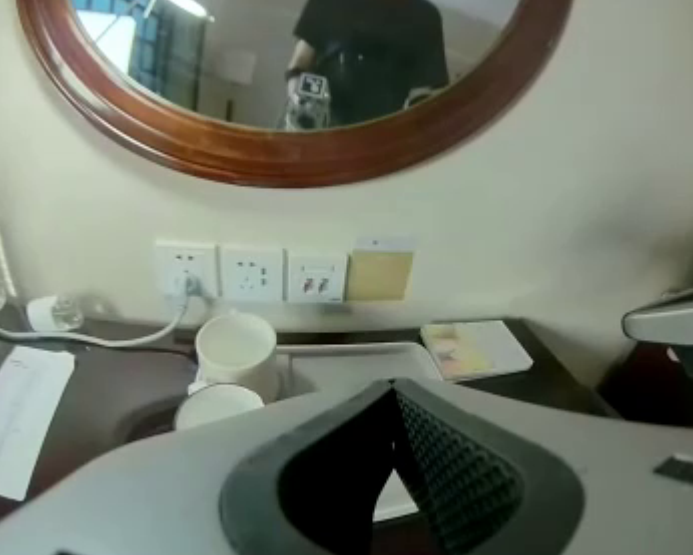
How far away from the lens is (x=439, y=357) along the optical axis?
1.530 feet

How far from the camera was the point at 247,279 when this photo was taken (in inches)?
17.64

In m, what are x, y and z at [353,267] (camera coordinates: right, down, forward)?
(0.010, -0.015, 0.471)

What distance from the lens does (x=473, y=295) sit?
0.546 m

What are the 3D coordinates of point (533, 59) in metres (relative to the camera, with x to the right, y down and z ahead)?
(0.265, -0.310, 0.310)

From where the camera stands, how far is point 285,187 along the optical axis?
0.370 meters

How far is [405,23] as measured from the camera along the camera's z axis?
28.3 centimetres

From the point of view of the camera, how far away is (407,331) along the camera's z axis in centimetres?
54.1

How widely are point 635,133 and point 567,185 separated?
225 millimetres

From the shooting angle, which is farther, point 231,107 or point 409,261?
point 409,261

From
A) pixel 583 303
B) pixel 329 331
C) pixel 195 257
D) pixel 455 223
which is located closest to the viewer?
pixel 195 257

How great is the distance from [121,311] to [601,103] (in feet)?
2.993

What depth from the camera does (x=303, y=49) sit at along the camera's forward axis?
0.291 metres

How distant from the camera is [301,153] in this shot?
0.347m

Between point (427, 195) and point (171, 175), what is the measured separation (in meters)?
0.360

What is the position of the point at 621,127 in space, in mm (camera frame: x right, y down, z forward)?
(539, -281, 398)

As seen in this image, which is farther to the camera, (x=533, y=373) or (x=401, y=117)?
(x=533, y=373)

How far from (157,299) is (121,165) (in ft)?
0.684

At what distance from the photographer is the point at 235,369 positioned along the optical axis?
0.293 meters

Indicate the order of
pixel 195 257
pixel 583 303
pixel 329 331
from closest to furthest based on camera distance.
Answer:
pixel 195 257
pixel 329 331
pixel 583 303

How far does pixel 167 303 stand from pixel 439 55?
53.7 centimetres

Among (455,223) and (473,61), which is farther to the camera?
(455,223)

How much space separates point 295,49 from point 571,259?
658 millimetres
